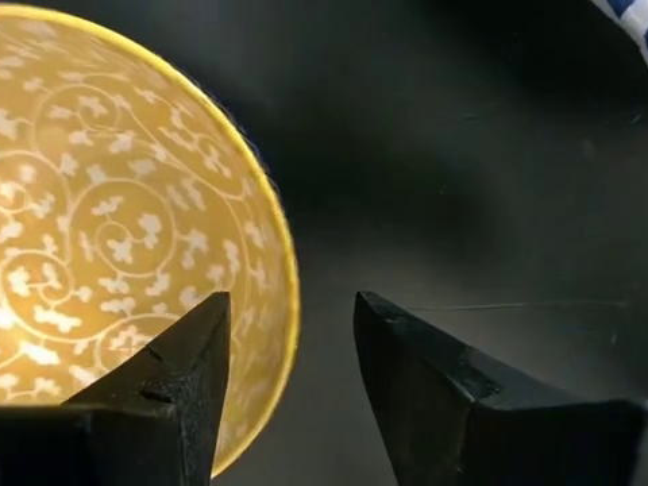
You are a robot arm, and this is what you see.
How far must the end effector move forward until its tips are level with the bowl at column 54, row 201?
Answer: 0.040 m
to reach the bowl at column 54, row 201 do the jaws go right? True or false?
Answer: False
